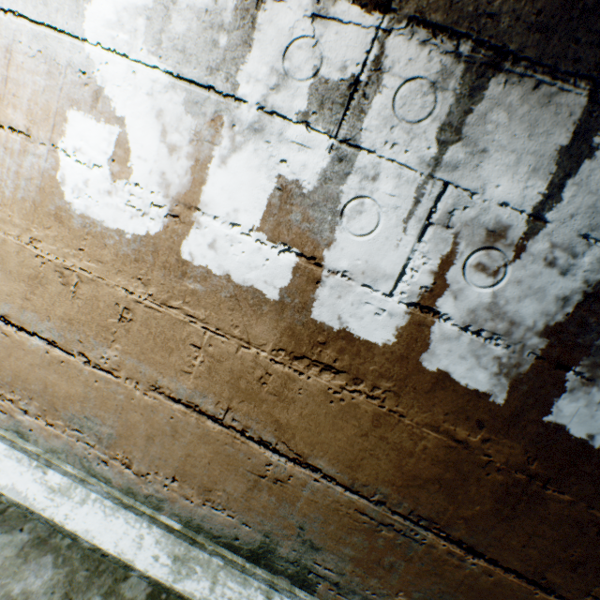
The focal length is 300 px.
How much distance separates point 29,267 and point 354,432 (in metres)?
1.26

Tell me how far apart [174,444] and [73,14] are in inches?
55.6

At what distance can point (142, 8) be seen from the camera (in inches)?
34.4

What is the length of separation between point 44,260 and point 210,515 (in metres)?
1.08

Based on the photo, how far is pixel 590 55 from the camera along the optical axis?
73cm

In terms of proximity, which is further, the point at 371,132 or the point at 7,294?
the point at 7,294

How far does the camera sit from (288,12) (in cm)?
81

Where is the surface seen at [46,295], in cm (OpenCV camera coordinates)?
(-90, -2, 107)

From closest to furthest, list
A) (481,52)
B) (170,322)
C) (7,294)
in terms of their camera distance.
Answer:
(481,52)
(170,322)
(7,294)

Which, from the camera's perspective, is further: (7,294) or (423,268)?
(7,294)

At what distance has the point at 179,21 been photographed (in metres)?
0.86

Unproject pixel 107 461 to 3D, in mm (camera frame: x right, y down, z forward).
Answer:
(-727, 610, 1132)

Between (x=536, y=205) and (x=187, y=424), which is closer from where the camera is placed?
(x=536, y=205)

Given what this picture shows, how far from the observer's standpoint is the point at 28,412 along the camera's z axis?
1.16 meters

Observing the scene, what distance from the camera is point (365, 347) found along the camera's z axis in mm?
914

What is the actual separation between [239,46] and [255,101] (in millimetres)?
153

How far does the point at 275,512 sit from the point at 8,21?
1821 millimetres

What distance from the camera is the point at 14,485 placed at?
1122 mm

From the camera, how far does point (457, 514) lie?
944 mm

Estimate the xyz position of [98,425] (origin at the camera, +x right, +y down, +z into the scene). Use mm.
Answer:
(-746, 464, 1113)

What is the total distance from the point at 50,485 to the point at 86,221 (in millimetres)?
997

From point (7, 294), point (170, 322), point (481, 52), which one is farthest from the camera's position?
point (7, 294)

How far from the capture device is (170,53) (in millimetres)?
880
